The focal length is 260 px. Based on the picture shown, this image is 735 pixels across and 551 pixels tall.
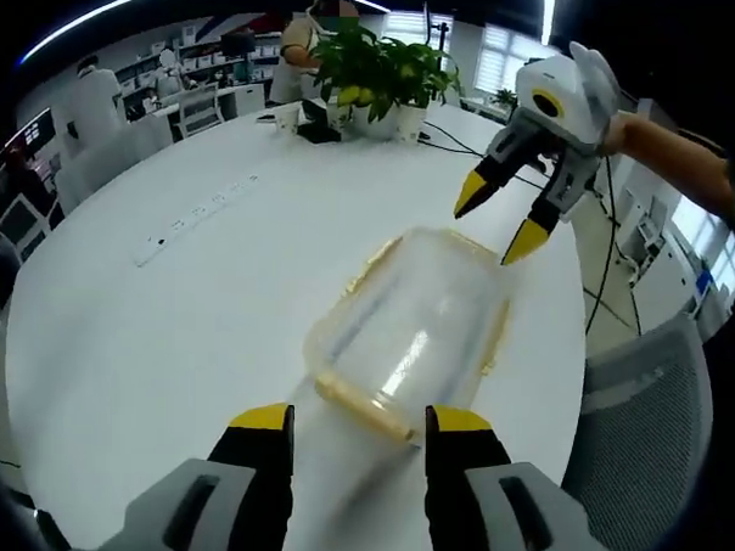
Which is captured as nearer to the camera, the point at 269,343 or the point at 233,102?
the point at 269,343

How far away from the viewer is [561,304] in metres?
0.292

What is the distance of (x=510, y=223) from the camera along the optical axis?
1.353ft

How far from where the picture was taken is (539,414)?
188 millimetres

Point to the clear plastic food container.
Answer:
[411, 333]

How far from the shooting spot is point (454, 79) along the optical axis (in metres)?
0.488

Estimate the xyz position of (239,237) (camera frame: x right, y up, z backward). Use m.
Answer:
(-0.168, 0.051, -0.308)

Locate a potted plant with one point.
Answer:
(383, 72)

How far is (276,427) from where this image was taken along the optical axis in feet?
0.254

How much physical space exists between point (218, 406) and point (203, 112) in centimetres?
309.4

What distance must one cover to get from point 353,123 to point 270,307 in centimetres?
58.1

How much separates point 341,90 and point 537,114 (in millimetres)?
476

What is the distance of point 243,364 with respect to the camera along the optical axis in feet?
0.654

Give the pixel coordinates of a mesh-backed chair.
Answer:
[645,437]

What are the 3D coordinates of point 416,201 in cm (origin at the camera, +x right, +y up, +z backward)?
(8.2, 12.3, -41.0)

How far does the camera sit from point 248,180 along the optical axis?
41.7 cm

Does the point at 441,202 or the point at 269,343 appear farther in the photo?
the point at 441,202

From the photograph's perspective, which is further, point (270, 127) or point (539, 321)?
point (270, 127)

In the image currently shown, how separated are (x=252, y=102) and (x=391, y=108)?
282.3 cm

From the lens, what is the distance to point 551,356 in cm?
23.4

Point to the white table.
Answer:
(158,339)
